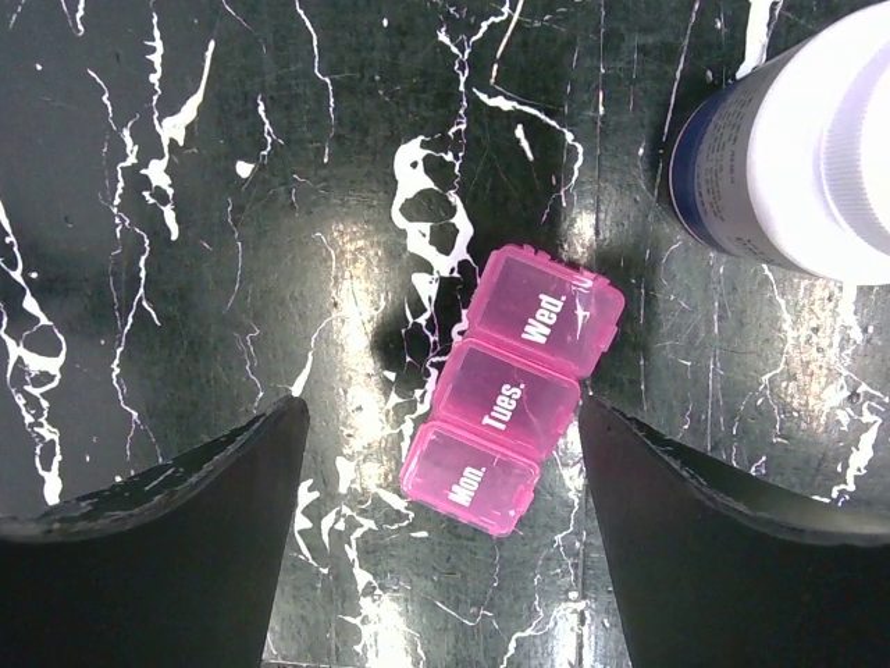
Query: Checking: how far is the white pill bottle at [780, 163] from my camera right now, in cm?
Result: Its depth is about 9.8 cm.
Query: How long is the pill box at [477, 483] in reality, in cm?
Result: Somewhere around 4.0 cm.
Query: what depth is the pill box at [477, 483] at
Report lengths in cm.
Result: Looks like 16.7 cm.
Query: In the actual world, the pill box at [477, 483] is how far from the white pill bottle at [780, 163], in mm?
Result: Roughly 115 mm.
